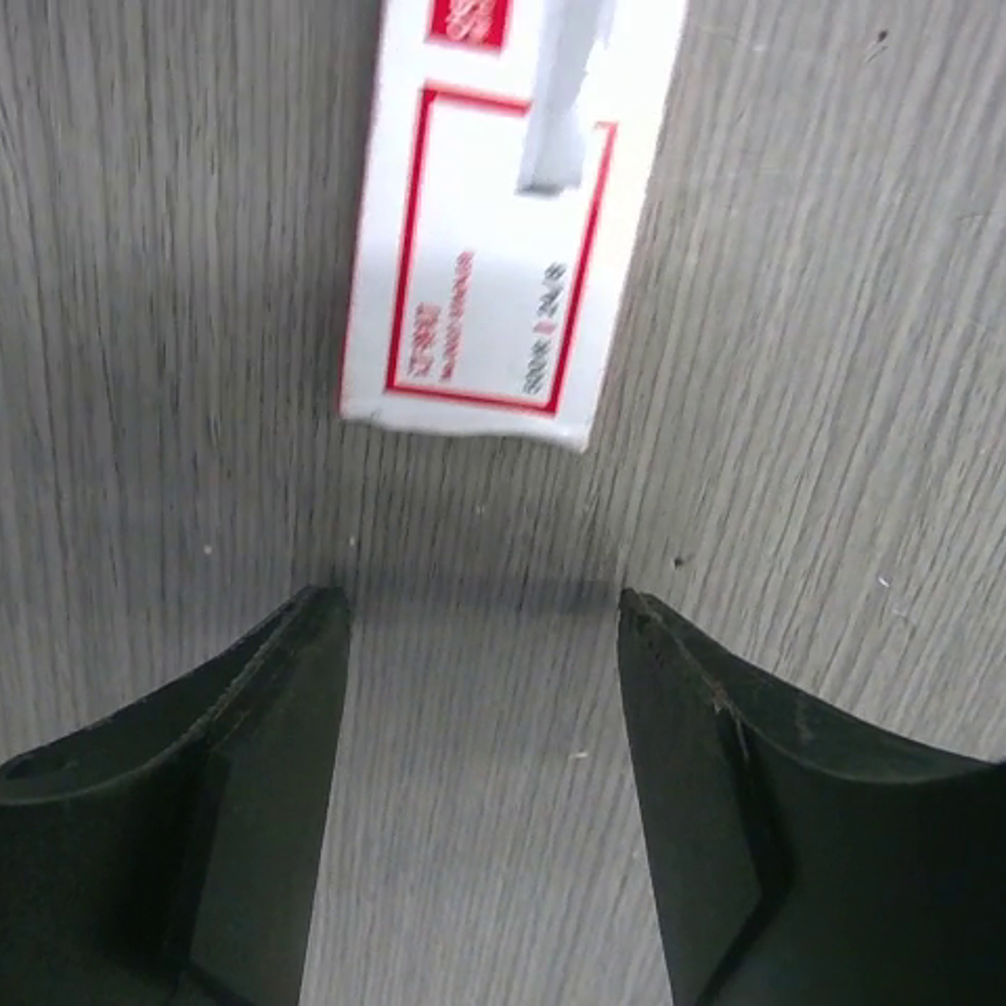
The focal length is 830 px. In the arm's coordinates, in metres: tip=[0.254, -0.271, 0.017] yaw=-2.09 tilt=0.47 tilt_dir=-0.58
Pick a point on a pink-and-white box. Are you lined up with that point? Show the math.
Pink-and-white box: at (518, 105)
Going straight down, the gripper lands at: (479, 596)
Error right in the picture: about 0.005 m
Error up in the picture: about 0.081 m
Picture right, in the arm's axes = (cos(yaw), sin(yaw)) = (cos(-2.09), sin(-2.09)) = (-0.496, -0.868)
Picture up, in the arm's axes = (-sin(yaw), cos(yaw)) = (0.868, -0.496)
Move = error right * picture right + error up * picture up = 0.005 * (-0.496, -0.868) + 0.081 * (0.868, -0.496) = (0.068, -0.045) m
Target = tip + move = (0.254, -0.271) + (0.068, -0.045) = (0.322, -0.316) m
Distance to move = sqrt(0.068^2 + (-0.045)^2) = 0.082 m
Lined up (within 0.02 m)? 0.082 >= 0.02, so no
